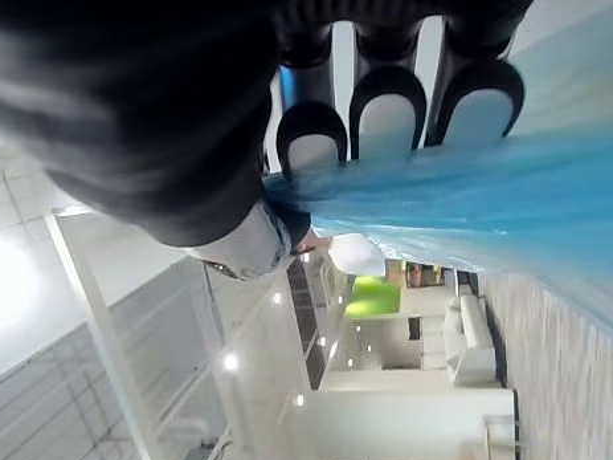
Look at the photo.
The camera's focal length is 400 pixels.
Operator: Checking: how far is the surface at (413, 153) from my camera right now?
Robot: 0.098 m.
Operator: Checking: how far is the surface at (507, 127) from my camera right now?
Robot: 0.098 m.
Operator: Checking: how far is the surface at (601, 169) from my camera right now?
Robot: 0.076 m.
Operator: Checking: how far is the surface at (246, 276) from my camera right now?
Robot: 0.097 m.
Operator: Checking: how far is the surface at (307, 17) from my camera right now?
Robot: 0.064 m.
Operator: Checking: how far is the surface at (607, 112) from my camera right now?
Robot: 0.095 m.
